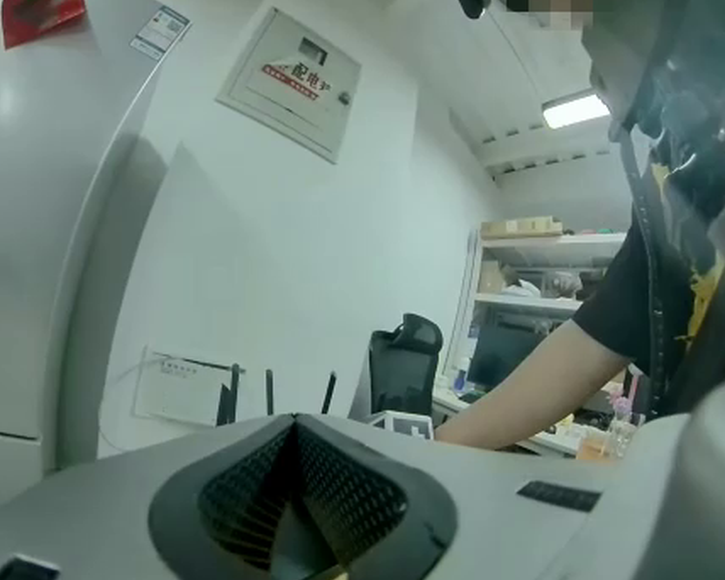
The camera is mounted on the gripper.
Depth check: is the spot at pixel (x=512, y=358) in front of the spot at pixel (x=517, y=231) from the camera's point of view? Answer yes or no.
Yes.
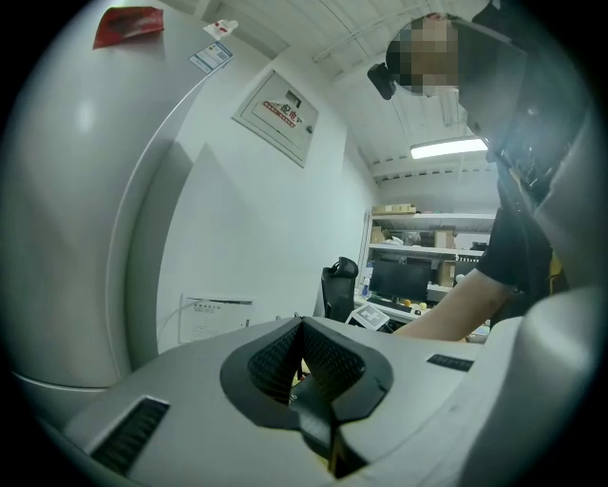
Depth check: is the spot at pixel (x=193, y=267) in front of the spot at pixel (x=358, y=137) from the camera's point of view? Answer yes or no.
Yes.
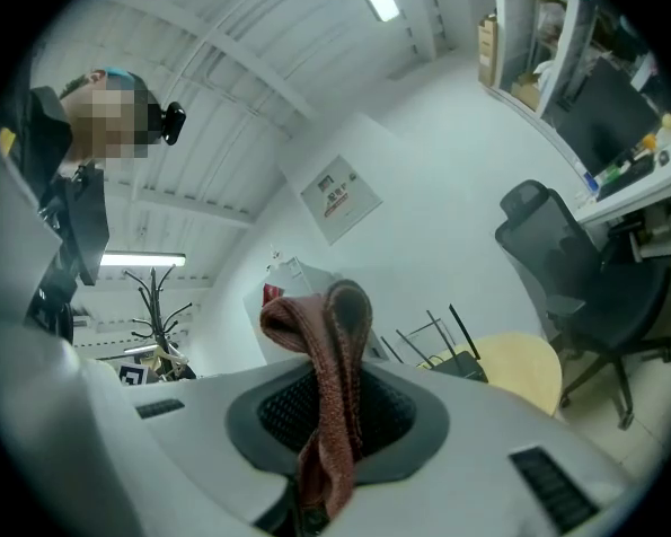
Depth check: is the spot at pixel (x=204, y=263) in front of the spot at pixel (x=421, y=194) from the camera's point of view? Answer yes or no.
No.
